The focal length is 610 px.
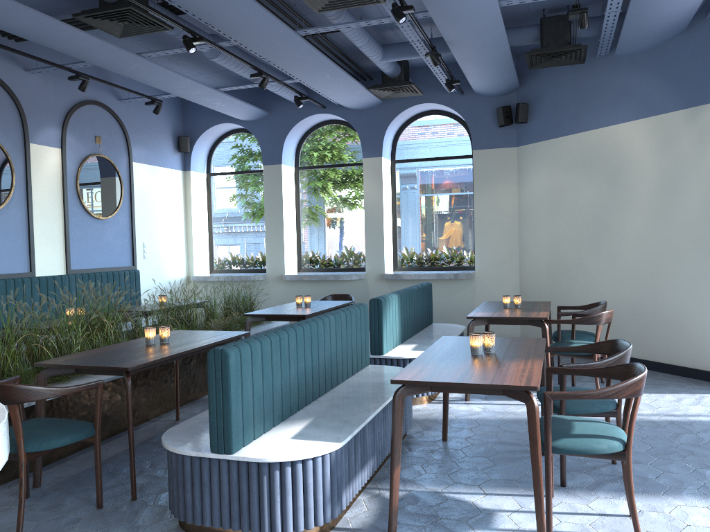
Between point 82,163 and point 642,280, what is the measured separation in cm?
678

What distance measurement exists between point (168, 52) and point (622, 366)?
5430 millimetres

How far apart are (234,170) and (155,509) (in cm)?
749

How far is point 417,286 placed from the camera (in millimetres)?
6724

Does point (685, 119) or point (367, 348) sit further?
point (685, 119)

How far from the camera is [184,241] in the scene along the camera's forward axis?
9.88 meters

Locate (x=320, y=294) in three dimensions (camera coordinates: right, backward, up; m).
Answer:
(-0.52, -9.26, -0.42)

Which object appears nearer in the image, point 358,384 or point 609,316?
point 358,384

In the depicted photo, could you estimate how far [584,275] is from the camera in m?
7.33

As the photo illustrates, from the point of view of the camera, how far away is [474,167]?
27.8 feet

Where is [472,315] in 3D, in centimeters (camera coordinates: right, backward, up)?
(106, -554, -45)

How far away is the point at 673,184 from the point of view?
624 centimetres

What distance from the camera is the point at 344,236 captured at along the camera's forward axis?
9.63 m

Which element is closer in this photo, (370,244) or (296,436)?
(296,436)

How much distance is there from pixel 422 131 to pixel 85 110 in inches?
183

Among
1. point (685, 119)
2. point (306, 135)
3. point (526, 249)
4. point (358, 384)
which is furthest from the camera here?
point (306, 135)

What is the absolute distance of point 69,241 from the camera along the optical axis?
24.7 feet

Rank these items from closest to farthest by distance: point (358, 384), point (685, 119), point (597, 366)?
1. point (597, 366)
2. point (358, 384)
3. point (685, 119)

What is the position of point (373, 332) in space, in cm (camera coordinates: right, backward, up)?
(16, -535, -58)

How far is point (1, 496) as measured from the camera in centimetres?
360

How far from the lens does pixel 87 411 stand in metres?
4.43

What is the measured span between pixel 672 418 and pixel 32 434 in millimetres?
4458

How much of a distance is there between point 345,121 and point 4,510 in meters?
7.33
